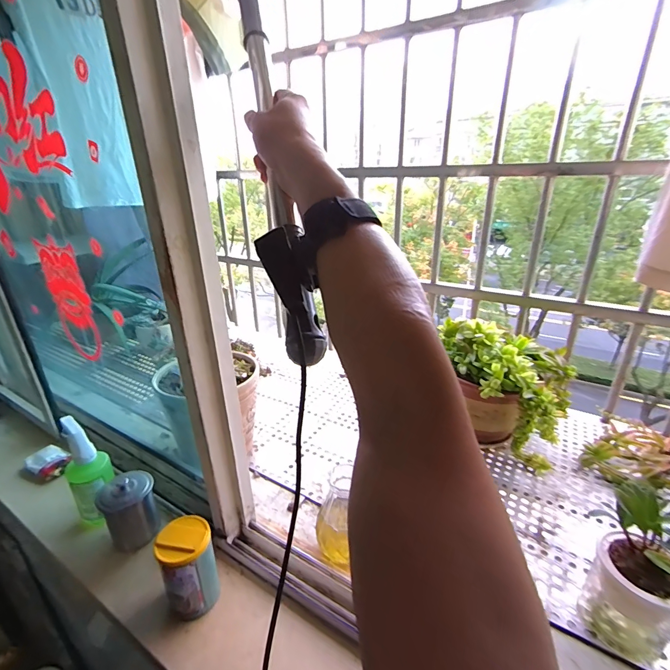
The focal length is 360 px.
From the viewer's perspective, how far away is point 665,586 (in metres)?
0.448

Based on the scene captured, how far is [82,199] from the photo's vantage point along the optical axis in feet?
3.086

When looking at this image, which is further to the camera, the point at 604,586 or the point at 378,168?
the point at 378,168

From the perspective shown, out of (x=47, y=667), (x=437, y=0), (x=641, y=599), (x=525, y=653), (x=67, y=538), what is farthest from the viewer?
(x=47, y=667)

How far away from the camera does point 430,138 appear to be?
36.42 inches

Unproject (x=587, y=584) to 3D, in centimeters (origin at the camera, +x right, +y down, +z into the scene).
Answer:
(37.1, 36.7, 53.7)

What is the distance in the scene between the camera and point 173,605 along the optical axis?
1.533 ft

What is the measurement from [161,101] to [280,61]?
2.977 feet

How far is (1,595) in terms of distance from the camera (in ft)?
4.207

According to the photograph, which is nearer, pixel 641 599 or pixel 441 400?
pixel 441 400

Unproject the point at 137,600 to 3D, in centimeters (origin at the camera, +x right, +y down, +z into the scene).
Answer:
(-27.4, 36.9, 50.7)

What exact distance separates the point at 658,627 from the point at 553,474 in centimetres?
32.1

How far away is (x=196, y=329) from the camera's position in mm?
442

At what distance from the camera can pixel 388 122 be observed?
970mm

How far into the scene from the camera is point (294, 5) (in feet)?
3.315

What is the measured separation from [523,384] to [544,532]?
0.866ft

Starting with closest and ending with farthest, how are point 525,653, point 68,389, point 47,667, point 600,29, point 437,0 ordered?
point 525,653 → point 600,29 → point 437,0 → point 68,389 → point 47,667

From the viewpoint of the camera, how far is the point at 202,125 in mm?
1209

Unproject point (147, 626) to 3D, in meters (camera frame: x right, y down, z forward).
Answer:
(-0.242, 0.376, 0.470)

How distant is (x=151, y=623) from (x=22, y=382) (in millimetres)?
819

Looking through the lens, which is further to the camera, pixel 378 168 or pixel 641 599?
pixel 378 168

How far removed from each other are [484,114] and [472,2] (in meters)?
0.220

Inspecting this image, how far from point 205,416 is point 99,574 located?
0.307 metres
